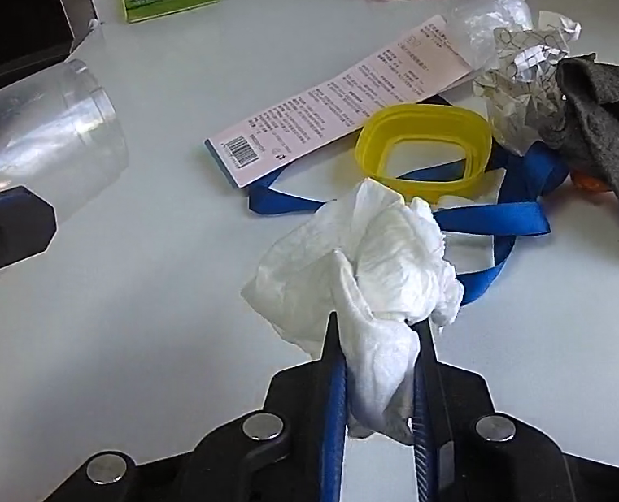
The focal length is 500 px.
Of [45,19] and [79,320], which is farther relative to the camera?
[45,19]

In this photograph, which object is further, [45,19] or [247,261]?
[45,19]

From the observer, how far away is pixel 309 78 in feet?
1.195

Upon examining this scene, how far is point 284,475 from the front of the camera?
0.074m

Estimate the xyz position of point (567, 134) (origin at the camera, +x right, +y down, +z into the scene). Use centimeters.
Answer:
(11.2, -5.0, 19.3)

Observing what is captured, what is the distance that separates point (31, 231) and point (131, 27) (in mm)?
495

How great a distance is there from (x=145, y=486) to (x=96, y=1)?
0.650 metres

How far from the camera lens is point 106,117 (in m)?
0.152

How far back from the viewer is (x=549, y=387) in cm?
17.5

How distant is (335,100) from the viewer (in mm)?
304

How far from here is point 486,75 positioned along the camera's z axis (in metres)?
0.245

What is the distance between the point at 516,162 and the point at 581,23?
0.850 feet

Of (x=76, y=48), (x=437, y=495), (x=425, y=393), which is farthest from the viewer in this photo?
(x=76, y=48)

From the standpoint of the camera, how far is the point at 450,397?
0.284 feet

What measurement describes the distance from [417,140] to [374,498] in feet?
0.672

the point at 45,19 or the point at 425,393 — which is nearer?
the point at 425,393

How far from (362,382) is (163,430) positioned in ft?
0.415

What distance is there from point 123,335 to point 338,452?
0.179m

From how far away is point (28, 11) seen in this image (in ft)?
1.619

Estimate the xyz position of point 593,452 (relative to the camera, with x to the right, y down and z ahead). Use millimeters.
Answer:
(102, 77, 153)

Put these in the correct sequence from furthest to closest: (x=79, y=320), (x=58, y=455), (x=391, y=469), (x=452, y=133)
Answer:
(x=452, y=133), (x=79, y=320), (x=58, y=455), (x=391, y=469)

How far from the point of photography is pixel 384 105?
0.972ft

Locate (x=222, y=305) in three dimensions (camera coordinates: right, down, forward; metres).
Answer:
(-0.041, 0.026, 0.232)
